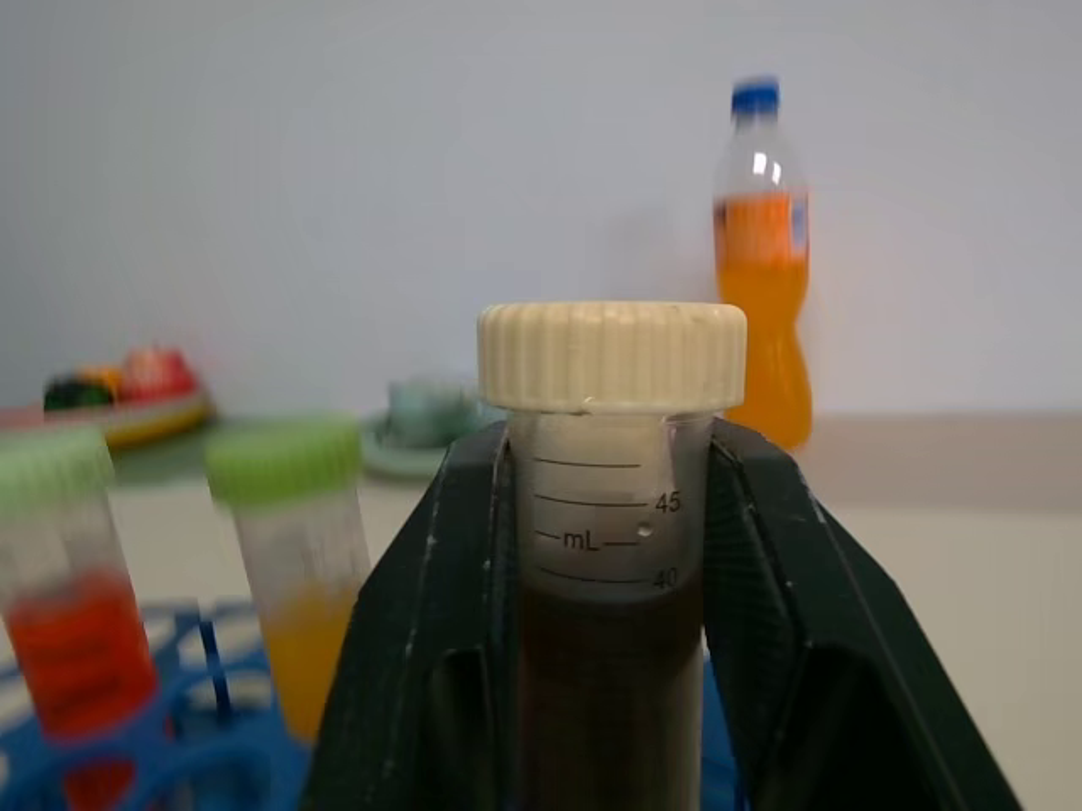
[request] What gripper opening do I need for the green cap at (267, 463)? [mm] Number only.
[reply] 32
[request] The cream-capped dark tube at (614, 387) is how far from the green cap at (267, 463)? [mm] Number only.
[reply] 93
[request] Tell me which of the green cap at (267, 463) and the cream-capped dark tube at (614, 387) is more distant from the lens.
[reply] green cap
